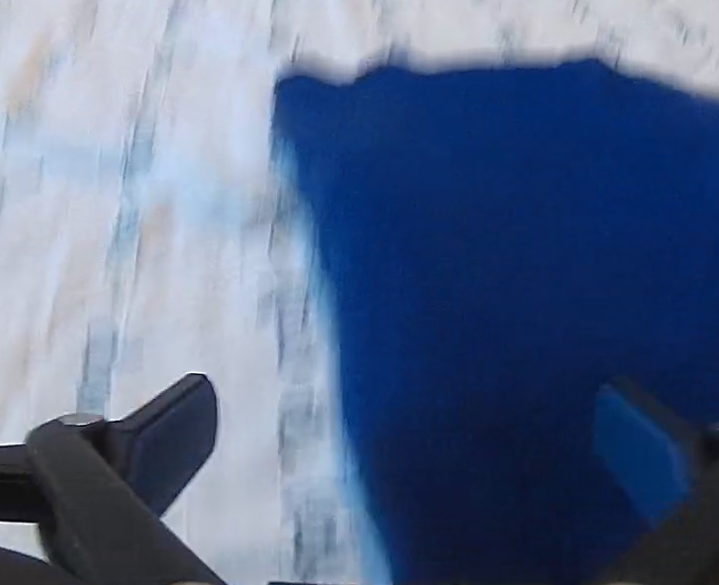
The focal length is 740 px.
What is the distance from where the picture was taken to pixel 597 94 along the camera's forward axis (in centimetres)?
31.6

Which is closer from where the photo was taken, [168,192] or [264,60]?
[168,192]

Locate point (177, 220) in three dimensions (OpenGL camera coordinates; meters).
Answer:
(-0.075, 0.029, -0.297)

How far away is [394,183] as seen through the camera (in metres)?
0.254

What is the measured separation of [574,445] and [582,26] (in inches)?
13.00

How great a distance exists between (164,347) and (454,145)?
0.135m

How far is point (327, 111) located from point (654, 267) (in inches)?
5.88

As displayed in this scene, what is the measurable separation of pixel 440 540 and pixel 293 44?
309mm

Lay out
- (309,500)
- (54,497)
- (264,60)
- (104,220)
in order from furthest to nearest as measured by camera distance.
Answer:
(264,60) → (104,220) → (309,500) → (54,497)

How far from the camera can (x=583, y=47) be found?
1.366ft

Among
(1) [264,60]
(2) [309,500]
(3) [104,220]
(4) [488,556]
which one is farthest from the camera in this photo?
(1) [264,60]

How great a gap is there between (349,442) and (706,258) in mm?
141

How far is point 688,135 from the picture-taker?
0.967 feet

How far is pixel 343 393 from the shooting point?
0.713 feet

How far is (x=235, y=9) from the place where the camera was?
441 millimetres

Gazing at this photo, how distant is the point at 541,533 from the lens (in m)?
0.184

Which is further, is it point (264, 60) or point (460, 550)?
point (264, 60)

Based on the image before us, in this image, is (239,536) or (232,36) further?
(232,36)

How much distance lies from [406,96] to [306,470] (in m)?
0.173

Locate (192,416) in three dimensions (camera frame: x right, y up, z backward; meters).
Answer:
(-0.031, -0.023, -0.132)

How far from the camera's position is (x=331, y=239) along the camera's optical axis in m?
0.249

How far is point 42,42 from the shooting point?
0.412 meters

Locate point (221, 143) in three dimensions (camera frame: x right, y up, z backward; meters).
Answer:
(-0.065, 0.068, -0.333)
